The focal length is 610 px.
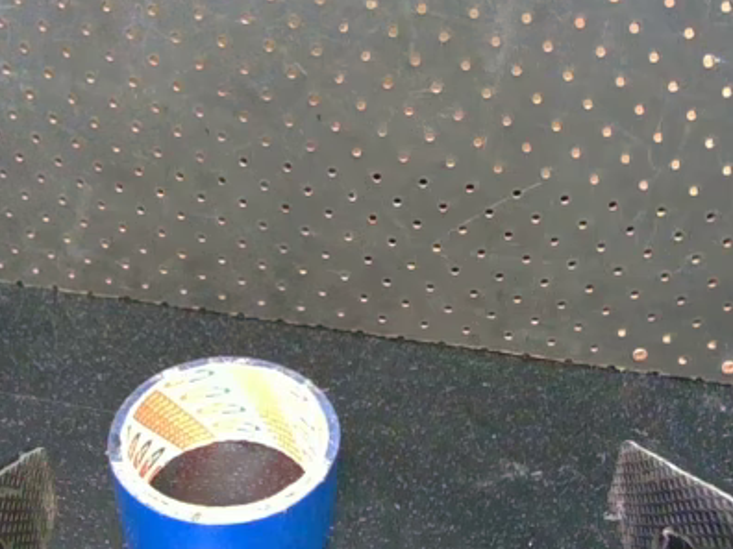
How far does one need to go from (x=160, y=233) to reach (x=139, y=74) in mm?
96

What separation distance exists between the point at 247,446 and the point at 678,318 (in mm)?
255

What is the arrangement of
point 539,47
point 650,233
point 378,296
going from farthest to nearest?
1. point 378,296
2. point 650,233
3. point 539,47

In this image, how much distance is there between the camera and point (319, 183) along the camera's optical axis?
347mm

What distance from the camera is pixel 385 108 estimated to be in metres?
0.324

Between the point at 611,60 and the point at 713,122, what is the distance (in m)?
0.061

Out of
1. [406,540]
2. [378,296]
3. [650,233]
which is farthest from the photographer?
[378,296]

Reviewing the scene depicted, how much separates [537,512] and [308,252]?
187 mm

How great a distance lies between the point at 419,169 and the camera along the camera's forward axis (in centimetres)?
33.7

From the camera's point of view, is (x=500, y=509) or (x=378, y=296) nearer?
(x=500, y=509)

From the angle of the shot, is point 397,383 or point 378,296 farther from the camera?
point 378,296

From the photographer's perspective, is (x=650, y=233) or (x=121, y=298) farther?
(x=121, y=298)

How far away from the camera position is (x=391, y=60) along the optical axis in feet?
1.027

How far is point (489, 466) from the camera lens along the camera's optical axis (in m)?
0.304

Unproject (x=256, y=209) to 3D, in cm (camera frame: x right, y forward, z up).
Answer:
(-6.6, 35.8, 3.9)

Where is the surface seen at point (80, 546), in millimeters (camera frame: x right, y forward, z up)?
(-118, 244, -113)

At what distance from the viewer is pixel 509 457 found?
31.2cm

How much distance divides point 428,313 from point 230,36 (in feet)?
0.643

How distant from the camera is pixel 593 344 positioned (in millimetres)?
374

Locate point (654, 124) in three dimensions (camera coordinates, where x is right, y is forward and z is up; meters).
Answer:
(0.146, 0.314, 0.076)

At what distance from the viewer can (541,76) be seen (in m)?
0.309

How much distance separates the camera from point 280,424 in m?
0.287
